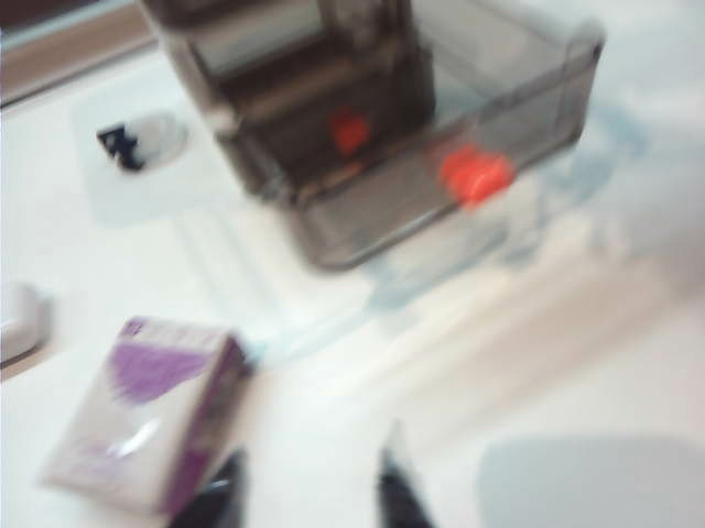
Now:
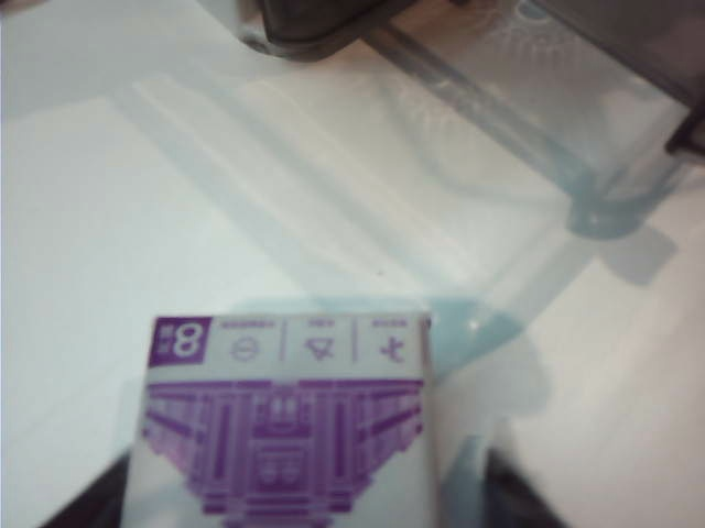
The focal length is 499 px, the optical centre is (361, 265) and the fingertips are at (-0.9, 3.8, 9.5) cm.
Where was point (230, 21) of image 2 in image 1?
[238, 181]
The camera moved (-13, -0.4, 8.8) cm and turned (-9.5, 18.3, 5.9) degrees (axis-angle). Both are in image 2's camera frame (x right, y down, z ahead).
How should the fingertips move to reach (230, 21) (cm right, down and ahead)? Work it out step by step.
In image 1: (238, 181)
Lens distortion: small
Without the rotation = (238, 181) rotated by (9.5, -18.3, -5.9) degrees = (21, 97)
Disparity in x = 21 - 230 = -209 px
Pixels from centre = 21 - 361 = -340 px
Depth = (focal length × move right - pixels from centre × move ahead) / disparity = (499 × (-13) - (-340) × 8.8) / (-209) = (-6487 - (-2992)) / (-209) = -3495 / (-209) = 16.7 cm
Right of the camera = (x - centre x) × depth / focal length = (230 - 361) × 16.7 / 499 = -4.4 cm
Down from the camera = (y - centre y) × depth / focal length = (21 - 265) × 16.7 / 499 = -8.2 cm
Offset = (right, down, depth) - fingertips = (-4.4, -8.2, 16.7) - (-0.9, 3.8, 9.5) = (-3.5, -12.0, 7.2) cm
Between the fingers? no
